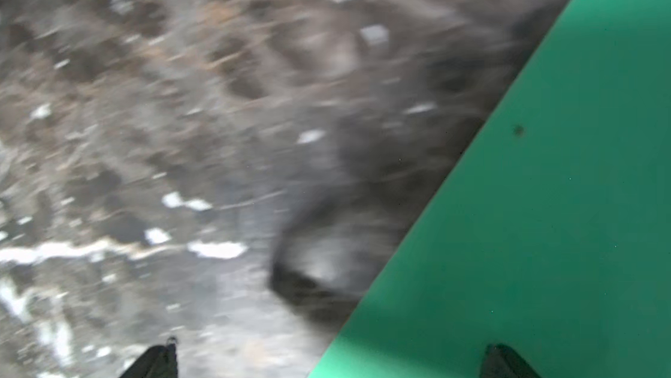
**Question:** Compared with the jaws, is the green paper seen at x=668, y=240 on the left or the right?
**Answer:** right

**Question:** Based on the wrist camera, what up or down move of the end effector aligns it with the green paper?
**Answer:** up by 0.031 meters

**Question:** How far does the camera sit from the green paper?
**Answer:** 0.084 meters

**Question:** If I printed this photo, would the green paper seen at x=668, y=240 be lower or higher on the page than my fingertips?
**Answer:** higher

